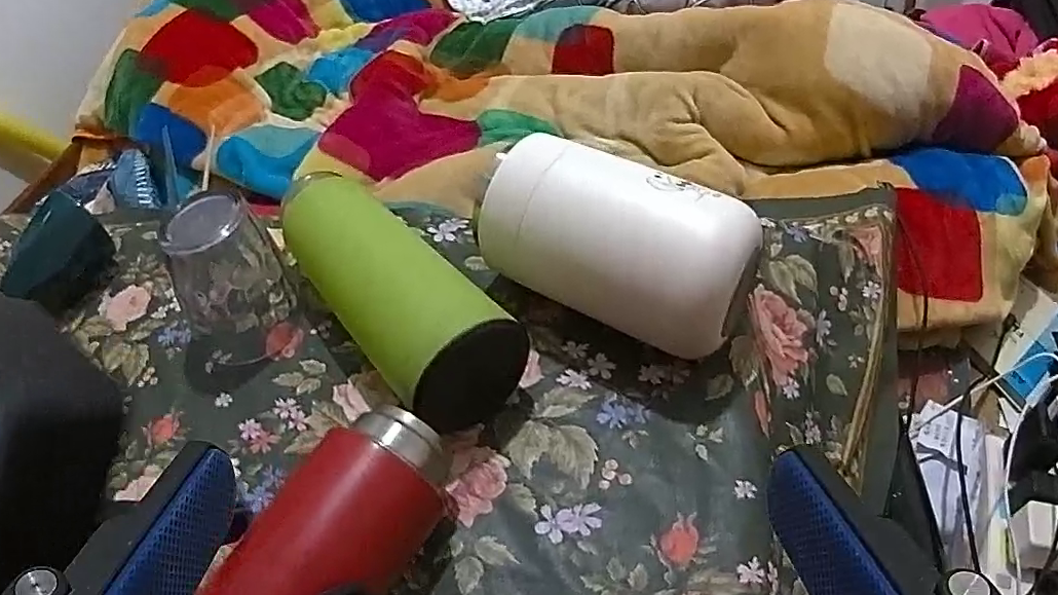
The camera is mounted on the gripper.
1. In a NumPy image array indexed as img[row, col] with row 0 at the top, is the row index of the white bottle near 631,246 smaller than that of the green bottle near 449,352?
yes
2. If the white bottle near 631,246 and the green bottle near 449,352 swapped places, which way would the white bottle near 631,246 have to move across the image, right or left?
left
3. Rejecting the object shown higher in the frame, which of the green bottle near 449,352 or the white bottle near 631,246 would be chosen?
the green bottle
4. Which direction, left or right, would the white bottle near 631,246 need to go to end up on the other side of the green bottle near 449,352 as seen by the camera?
left
